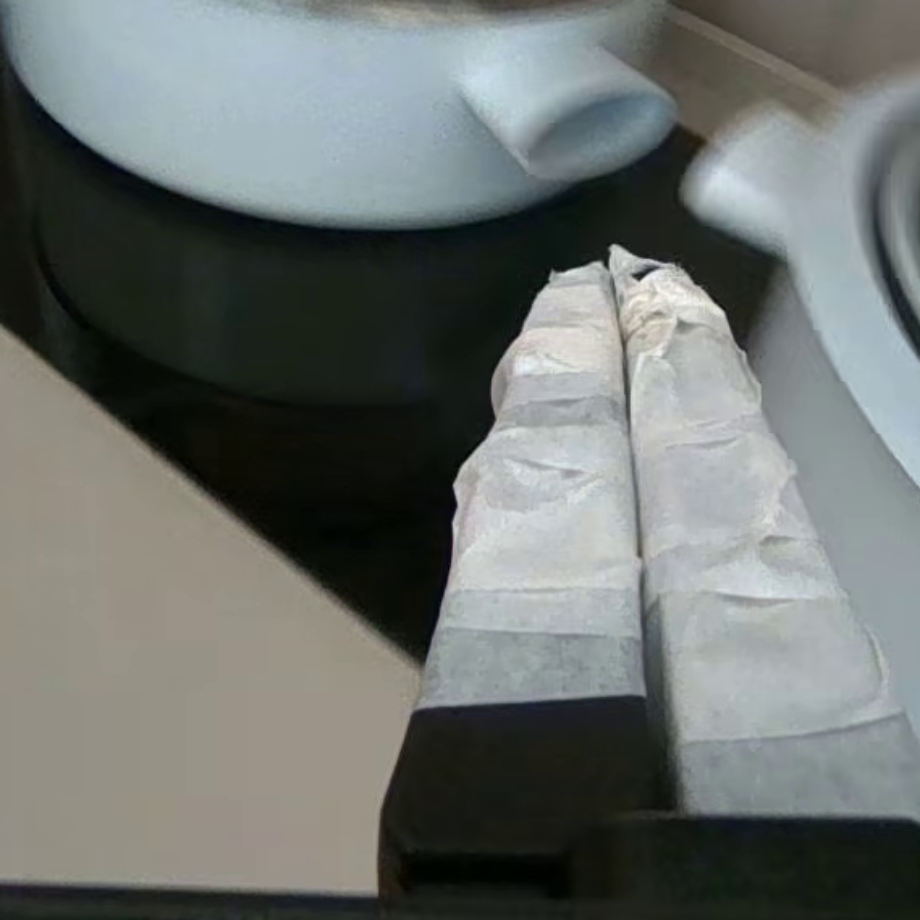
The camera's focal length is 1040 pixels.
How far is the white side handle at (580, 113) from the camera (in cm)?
41.7
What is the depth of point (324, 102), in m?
0.405
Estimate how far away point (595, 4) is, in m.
0.423
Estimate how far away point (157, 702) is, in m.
0.300
